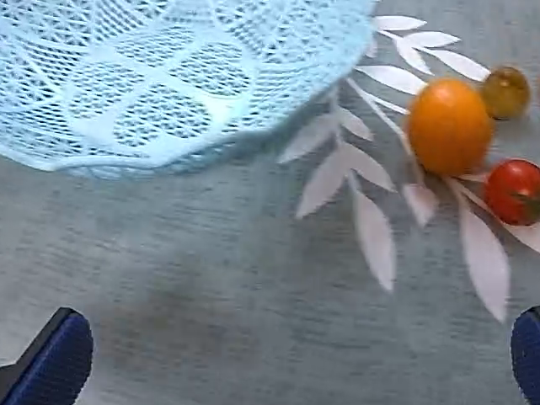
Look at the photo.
The blue basket @ (x=164, y=39) should sit in the middle of the final image. Adding canvas is not allowed, only trimming: which side, left or right? -> right
If the blue basket @ (x=164, y=39) were pushed a little toward the right edge of the frame, would it get farther from the centre? -> no
